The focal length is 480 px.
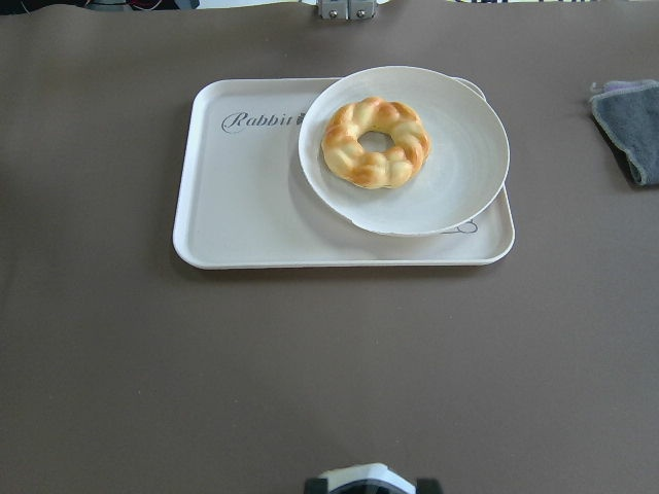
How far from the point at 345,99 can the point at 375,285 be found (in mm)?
204

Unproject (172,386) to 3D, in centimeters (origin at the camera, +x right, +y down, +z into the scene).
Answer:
(-12.6, 11.2, 37.9)

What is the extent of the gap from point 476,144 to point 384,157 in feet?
0.329

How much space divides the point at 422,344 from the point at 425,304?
36 millimetres

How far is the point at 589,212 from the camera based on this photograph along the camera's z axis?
452 millimetres

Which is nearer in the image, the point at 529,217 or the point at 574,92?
the point at 529,217

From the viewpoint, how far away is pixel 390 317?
40.6cm

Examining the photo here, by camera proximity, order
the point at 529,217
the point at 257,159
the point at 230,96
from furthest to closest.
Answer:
the point at 230,96 > the point at 257,159 > the point at 529,217

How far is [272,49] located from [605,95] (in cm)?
36.8

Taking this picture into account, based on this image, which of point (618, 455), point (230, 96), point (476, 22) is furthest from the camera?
point (476, 22)

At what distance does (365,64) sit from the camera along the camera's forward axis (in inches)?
21.33

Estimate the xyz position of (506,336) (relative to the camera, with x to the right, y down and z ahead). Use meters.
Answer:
(0.146, 0.076, 0.398)

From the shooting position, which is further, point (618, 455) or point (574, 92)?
point (574, 92)

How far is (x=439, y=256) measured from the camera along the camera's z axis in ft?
1.408

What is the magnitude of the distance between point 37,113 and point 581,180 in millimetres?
568

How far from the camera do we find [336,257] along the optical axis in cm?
42.9

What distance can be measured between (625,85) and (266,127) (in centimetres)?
38.8

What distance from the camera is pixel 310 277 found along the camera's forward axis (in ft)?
1.388

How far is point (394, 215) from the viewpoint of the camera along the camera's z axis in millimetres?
445

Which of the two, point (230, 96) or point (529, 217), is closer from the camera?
point (529, 217)

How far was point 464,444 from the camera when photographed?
0.359 meters

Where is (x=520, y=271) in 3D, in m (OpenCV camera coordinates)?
(0.169, 0.023, 0.425)

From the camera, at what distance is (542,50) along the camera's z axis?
55.1 centimetres
